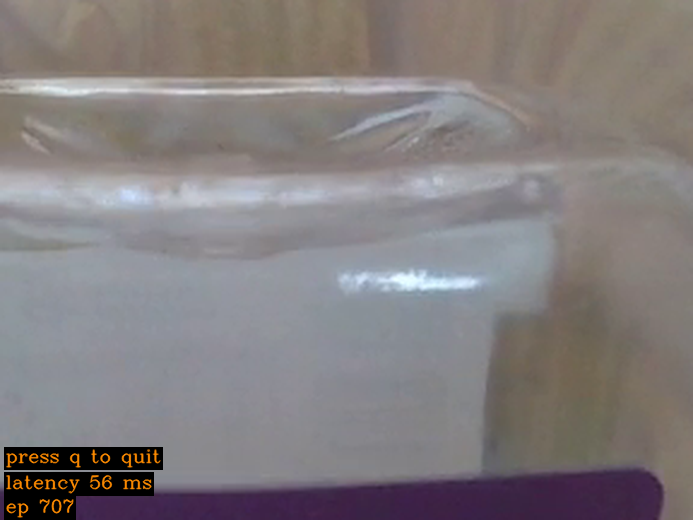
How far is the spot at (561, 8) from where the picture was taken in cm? Roughly 11.7 cm.
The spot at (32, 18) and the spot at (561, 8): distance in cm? That's roughly 7.0 cm.
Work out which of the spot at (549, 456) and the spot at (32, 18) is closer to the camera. I'd say the spot at (549, 456).
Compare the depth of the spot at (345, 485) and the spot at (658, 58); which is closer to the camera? Closer: the spot at (345, 485)
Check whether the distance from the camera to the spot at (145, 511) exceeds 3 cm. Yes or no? yes
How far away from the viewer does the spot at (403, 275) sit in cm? Estimated at 5.9 cm.
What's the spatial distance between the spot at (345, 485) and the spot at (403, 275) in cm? Just about 1.3 cm.
